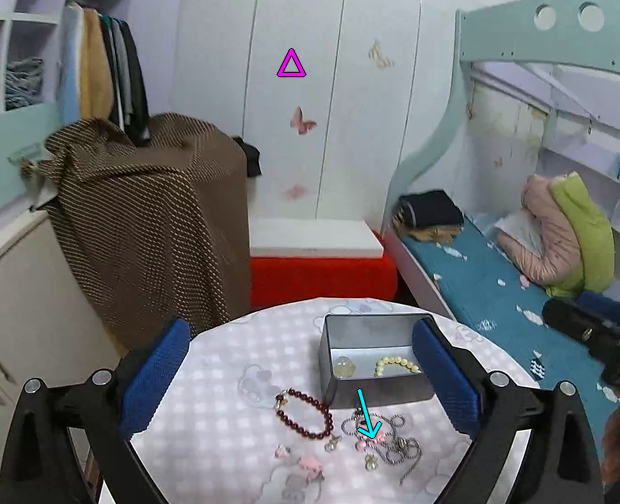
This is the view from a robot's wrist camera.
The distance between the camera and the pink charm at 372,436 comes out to 25.0 centimetres.
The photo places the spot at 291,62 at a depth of 105.3 centimetres.
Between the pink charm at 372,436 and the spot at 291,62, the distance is 132.1 centimetres.
